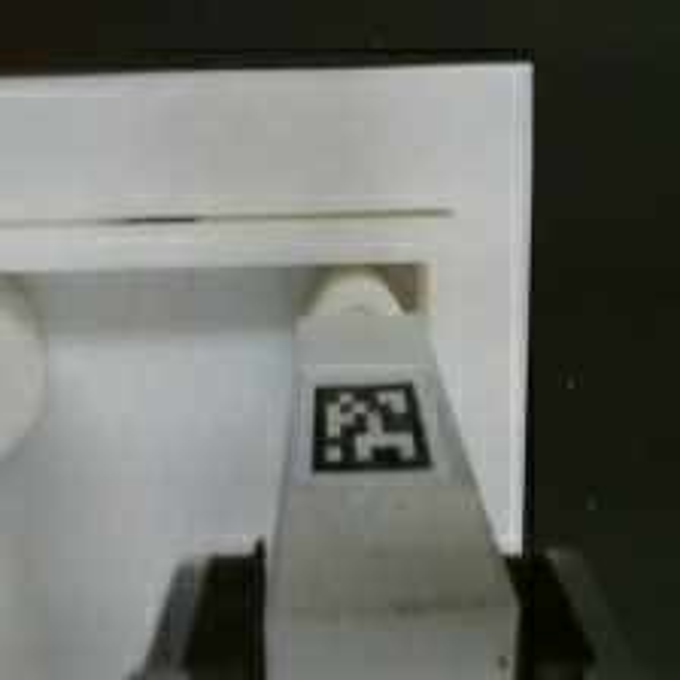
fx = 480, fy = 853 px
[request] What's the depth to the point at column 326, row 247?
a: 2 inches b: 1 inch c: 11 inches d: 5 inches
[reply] d
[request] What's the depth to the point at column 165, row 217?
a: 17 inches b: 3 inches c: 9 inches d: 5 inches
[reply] d
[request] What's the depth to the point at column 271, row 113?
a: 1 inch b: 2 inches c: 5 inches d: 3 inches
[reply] c
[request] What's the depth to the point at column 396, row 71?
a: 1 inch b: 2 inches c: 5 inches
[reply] c
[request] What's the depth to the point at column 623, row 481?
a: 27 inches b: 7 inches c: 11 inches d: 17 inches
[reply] b
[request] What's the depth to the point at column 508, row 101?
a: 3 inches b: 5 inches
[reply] b
